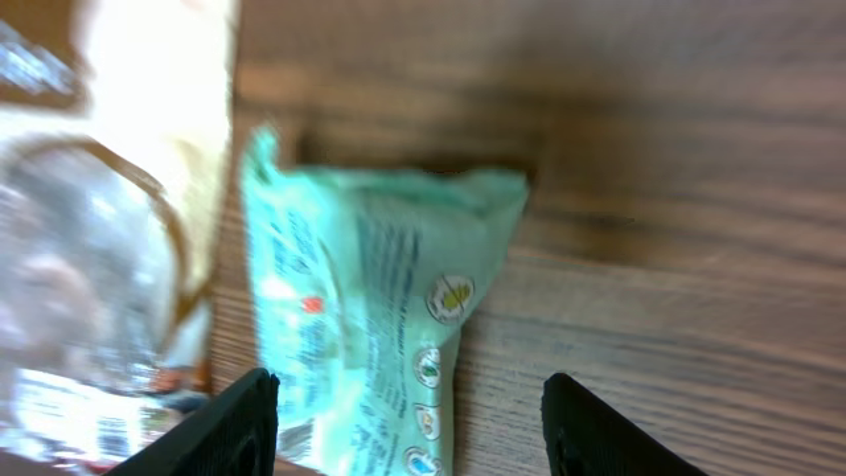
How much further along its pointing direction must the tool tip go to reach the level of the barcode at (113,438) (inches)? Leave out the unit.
2.0
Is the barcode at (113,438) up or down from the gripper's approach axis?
down
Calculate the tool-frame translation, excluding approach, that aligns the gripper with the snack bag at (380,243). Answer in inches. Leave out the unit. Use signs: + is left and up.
(0.4, 1.0)
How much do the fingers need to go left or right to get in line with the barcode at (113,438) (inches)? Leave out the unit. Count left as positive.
4.9
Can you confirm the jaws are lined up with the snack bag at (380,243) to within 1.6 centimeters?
no
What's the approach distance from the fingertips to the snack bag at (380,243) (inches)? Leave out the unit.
0.8
